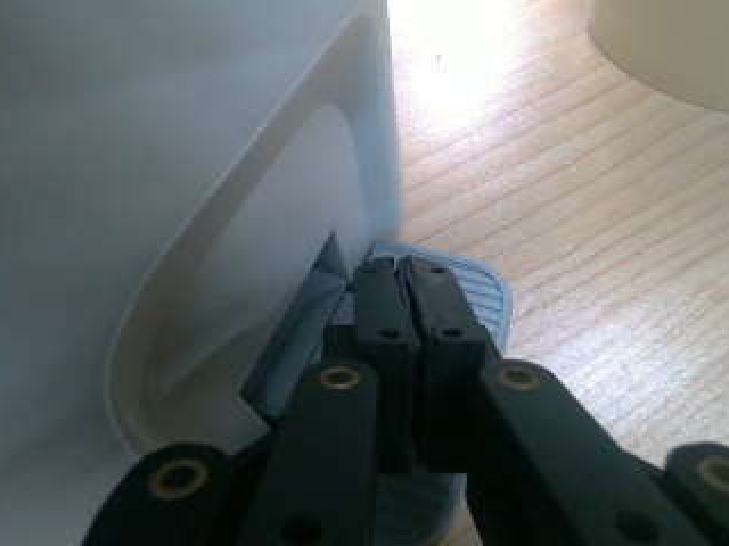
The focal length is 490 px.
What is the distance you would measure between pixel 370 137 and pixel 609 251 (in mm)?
74

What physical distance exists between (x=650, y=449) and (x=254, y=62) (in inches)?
4.15

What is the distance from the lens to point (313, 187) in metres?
0.09

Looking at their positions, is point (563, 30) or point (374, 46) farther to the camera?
point (563, 30)

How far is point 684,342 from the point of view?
0.12m

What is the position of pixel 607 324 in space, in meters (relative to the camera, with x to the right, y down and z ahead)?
(0.058, 0.012, 0.121)

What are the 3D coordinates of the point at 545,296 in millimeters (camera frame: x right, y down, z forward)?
(46, 6, 128)

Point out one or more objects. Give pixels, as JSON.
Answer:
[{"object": "pedal", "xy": [465, 280]}]

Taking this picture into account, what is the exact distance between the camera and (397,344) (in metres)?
0.07

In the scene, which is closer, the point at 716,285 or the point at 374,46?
the point at 374,46

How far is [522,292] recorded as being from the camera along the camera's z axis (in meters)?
0.13

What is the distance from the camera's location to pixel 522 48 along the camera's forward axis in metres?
0.19

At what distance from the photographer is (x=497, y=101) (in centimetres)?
17.7

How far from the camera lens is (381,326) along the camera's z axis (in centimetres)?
7.9

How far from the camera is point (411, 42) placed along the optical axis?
20.9 centimetres

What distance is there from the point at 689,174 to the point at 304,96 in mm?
122

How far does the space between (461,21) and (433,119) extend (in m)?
0.07

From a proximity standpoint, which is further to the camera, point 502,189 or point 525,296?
point 502,189
